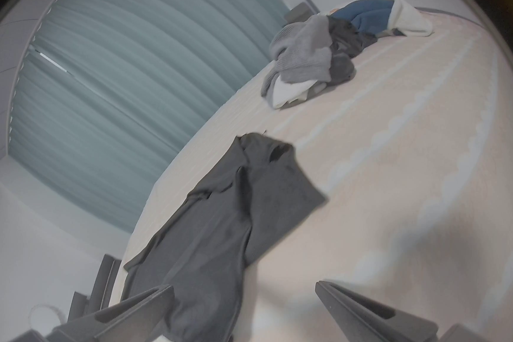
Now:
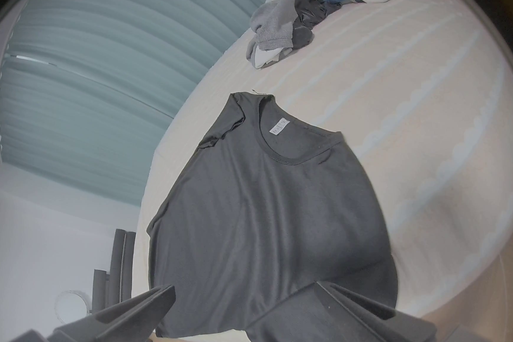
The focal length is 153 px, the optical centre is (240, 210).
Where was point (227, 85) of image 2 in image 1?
[234, 127]
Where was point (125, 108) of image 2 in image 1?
[131, 133]
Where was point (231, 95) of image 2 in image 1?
[237, 138]
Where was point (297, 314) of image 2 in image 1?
out of view
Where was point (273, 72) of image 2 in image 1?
[299, 117]
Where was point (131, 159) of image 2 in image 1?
[130, 186]
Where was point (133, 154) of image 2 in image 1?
[133, 181]
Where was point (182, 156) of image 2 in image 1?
[170, 207]
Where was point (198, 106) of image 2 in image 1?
[200, 146]
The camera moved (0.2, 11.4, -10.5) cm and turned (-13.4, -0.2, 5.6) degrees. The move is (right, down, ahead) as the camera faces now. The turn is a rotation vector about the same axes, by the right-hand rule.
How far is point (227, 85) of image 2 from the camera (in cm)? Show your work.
In image 1: (234, 127)
Lens distortion: too large to triangulate
Depth ≈ 44.5 cm
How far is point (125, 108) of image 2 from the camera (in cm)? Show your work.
In image 1: (131, 133)
Lens distortion: too large to triangulate
Depth ≈ 110.7 cm
